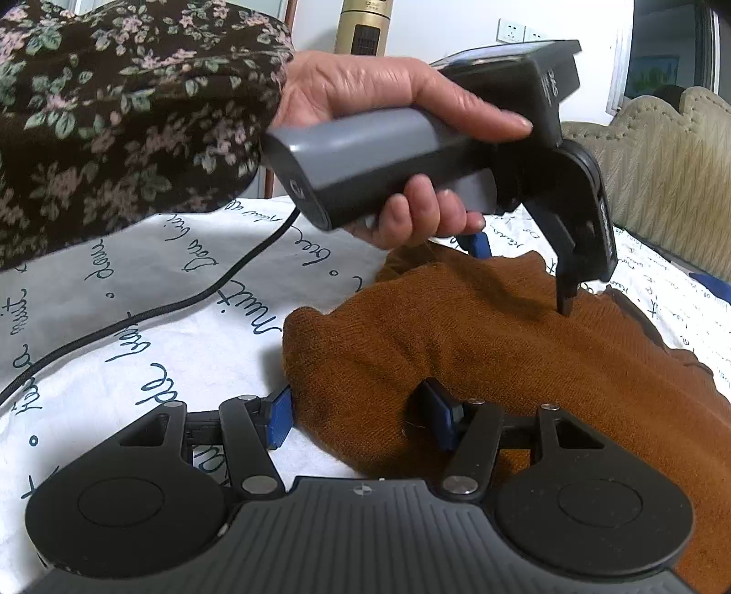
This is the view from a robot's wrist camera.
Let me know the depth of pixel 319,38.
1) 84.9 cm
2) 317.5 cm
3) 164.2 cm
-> 1
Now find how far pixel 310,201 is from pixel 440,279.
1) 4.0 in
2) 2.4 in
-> 1
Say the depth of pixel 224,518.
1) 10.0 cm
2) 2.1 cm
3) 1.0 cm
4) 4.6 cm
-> 4
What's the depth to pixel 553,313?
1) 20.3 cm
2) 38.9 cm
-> 1
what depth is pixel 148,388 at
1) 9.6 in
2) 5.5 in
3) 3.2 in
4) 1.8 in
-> 2
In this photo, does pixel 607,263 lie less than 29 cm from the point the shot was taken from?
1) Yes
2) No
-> 1
